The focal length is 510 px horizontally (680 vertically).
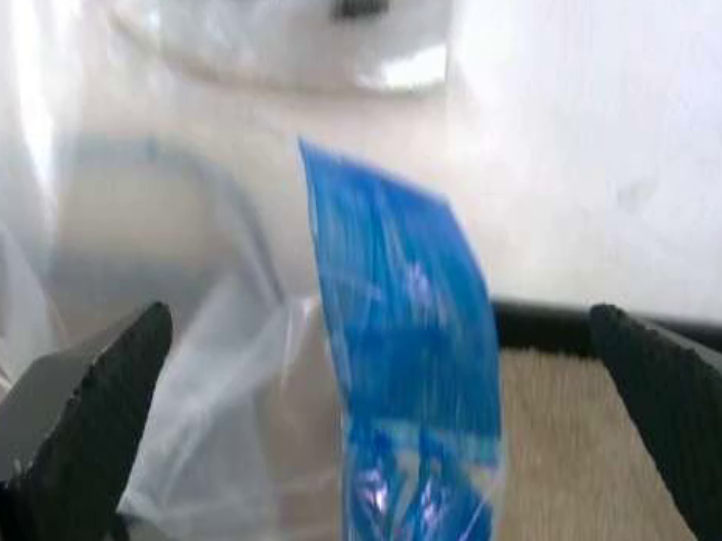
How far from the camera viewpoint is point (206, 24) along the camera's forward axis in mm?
426

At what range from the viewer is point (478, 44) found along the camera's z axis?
1.438 ft

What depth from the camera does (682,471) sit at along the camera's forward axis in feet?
0.32

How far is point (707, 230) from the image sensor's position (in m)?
0.49

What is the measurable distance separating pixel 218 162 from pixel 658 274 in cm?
44.8

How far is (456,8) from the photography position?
1.394ft

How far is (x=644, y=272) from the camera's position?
1.705 feet

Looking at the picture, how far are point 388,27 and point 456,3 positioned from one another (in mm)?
57

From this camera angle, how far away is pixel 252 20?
42.3 centimetres

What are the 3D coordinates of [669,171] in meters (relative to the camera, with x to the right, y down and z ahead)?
(0.276, -0.066, 0.473)

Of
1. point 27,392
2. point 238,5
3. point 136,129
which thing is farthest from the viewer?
point 136,129

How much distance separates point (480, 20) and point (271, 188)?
0.23m

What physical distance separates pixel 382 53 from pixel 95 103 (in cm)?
29.0

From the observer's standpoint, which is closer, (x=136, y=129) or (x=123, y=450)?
(x=123, y=450)

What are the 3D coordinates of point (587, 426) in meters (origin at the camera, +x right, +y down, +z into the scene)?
(0.230, 0.120, 0.523)

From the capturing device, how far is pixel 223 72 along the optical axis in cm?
44.6

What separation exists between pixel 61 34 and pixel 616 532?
0.61 m

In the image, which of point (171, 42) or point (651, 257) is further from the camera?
point (651, 257)

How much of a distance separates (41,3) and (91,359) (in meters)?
0.49

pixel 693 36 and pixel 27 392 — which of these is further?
pixel 693 36

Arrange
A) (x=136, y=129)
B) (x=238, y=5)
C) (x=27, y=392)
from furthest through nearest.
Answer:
1. (x=136, y=129)
2. (x=238, y=5)
3. (x=27, y=392)

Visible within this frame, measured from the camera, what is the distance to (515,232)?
20.17 inches

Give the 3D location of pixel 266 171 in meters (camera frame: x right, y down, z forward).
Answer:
(-0.096, -0.074, 0.506)
